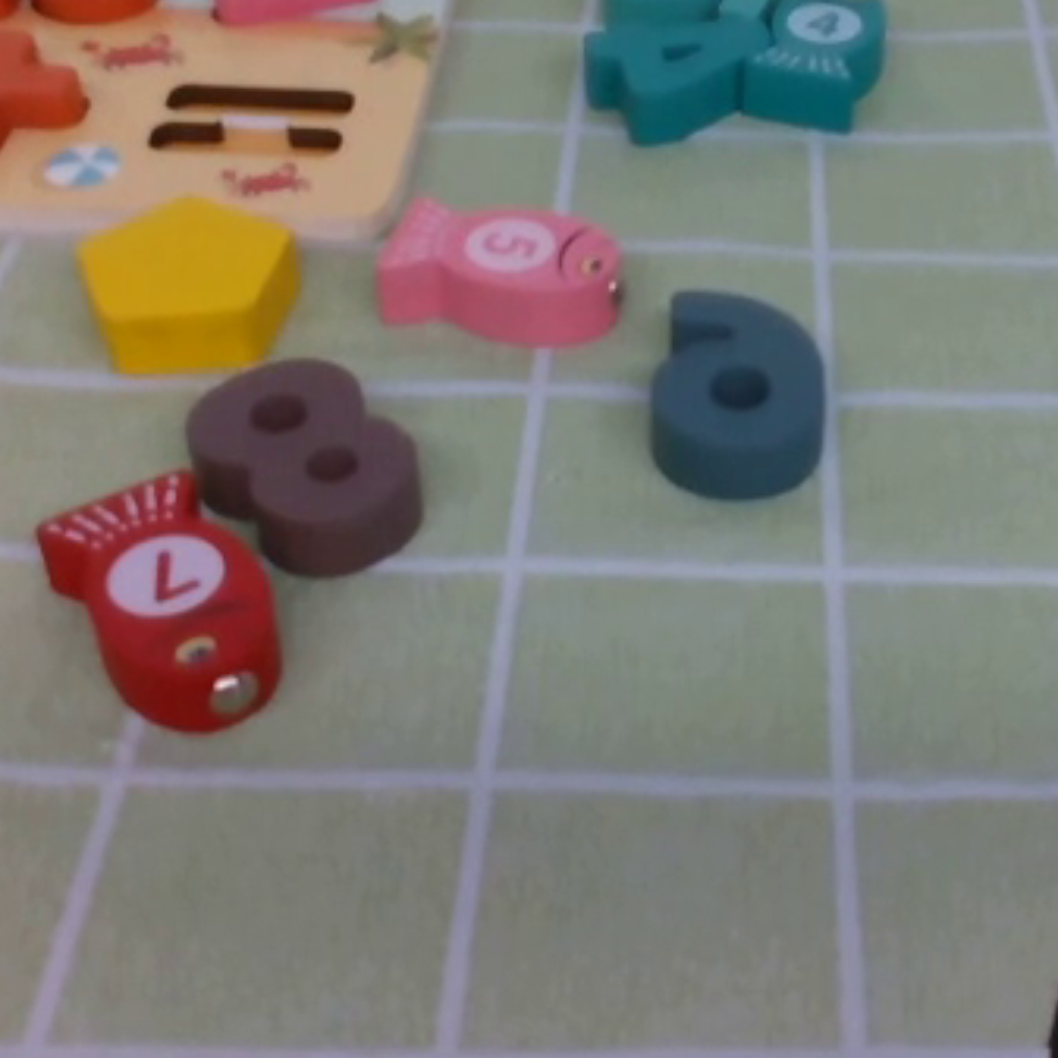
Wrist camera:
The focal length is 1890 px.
Would you say the yellow pentagon is wider than 0.091 m? Answer yes or no.
No
Distance of the yellow pentagon from the lens? I need it in metres.
The z-distance from the camera to the yellow pentagon is 0.376 m.
